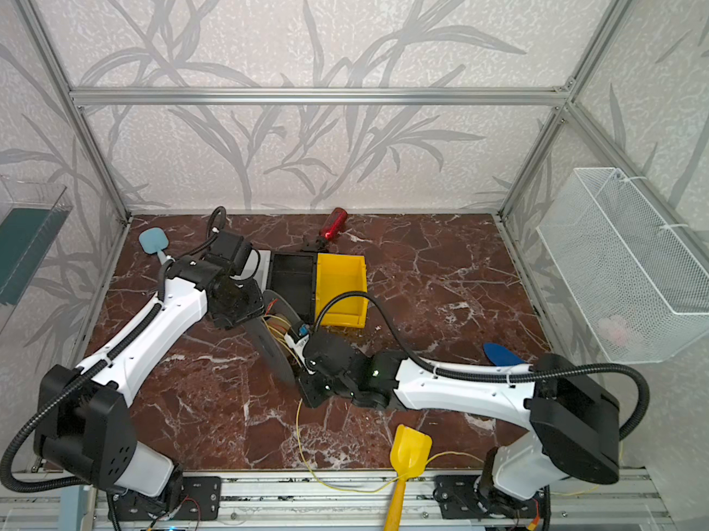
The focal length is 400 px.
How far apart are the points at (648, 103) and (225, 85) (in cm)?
88.5
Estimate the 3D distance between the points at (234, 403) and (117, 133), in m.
0.75
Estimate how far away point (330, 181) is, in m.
1.20
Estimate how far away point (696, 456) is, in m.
0.69
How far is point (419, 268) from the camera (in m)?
1.11
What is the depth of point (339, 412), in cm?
86.0
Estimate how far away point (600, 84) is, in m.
0.90
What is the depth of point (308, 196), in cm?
123.9
